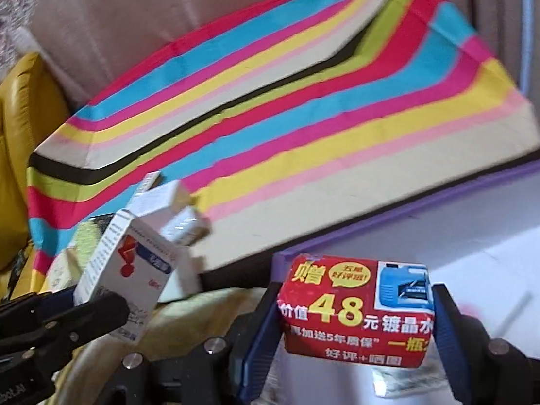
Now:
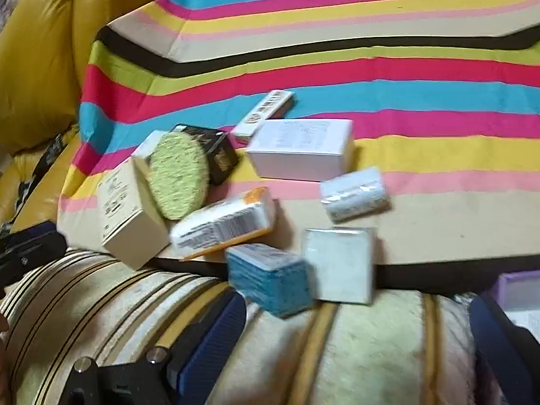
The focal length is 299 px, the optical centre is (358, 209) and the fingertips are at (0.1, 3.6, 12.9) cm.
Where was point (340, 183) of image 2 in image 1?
[169, 225]
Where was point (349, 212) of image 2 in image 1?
[181, 243]
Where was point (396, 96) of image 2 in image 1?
[232, 146]
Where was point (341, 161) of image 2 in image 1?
[172, 210]
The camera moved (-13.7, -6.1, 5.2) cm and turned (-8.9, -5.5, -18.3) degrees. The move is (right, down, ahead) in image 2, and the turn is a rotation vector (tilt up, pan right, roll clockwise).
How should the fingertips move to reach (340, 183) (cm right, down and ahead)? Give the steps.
Same point in image 1: (169, 225)
Lens distortion: too large to triangulate
Depth ≈ 21.1 cm
Right of the camera = (x - centre x) * depth / focal length = (340 - 358) * 21.1 / 299 = -1.3 cm
Down from the camera = (y - centre y) * depth / focal length = (183 - 209) * 21.1 / 299 = -1.8 cm
From the fingertips = (right, down, depth) - fingertips = (-1.3, -1.8, 21.1) - (0.1, 3.6, 12.9) = (-1.4, -5.4, 8.2) cm
Between the fingers? no
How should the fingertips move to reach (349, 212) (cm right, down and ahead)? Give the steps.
Same point in image 1: (181, 243)
Lens distortion: too large to triangulate
Depth ≈ 21.5 cm
Right of the camera = (x - centre x) * depth / focal length = (349 - 358) * 21.5 / 299 = -0.6 cm
Down from the camera = (y - centre y) * depth / focal length = (212 - 209) * 21.5 / 299 = 0.2 cm
From the fingertips = (right, down, depth) - fingertips = (-0.6, 0.2, 21.5) - (0.1, 3.6, 12.9) = (-0.7, -3.4, 8.6) cm
Between the fingers? no
